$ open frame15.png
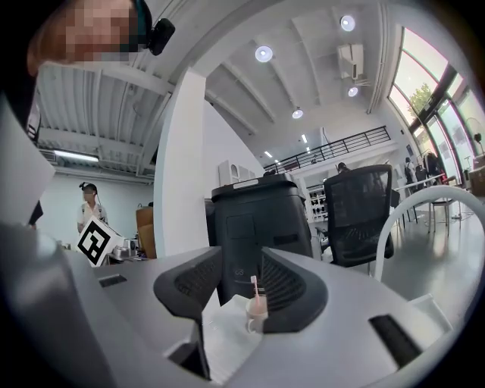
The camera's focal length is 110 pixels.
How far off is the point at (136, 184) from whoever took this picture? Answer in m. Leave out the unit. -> 2.88
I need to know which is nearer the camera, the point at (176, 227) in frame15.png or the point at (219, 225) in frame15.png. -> point at (176, 227) in frame15.png
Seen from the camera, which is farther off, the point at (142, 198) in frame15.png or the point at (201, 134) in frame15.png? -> point at (142, 198) in frame15.png
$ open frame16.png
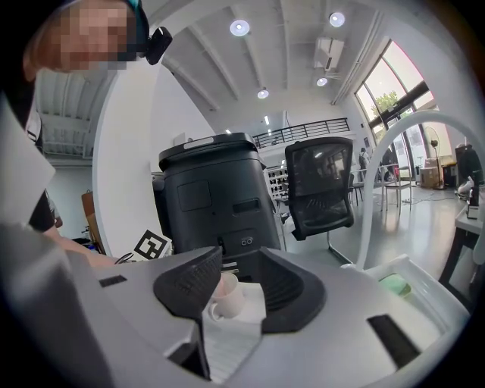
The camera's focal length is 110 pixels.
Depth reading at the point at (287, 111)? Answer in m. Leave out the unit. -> 4.96
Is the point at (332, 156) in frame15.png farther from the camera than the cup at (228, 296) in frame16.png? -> yes
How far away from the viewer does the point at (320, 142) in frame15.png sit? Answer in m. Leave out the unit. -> 5.15
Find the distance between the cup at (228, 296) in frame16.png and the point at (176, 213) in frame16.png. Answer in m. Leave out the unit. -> 0.43
